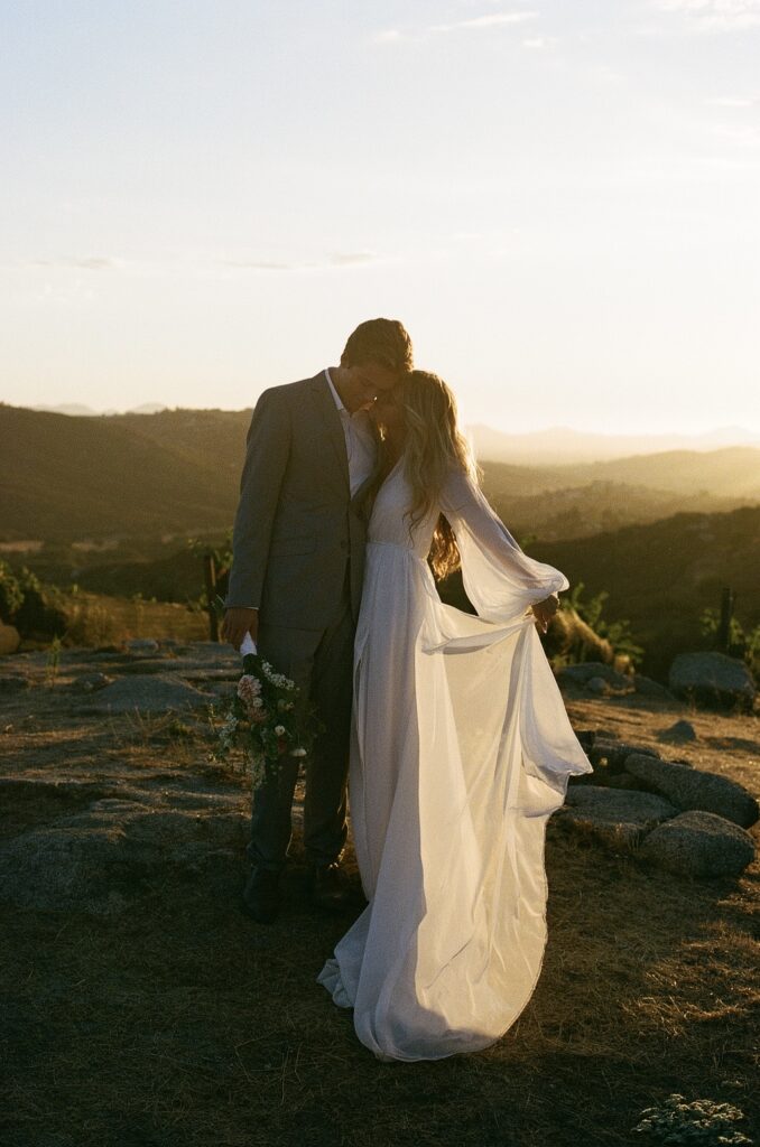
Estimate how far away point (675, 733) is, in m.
9.398
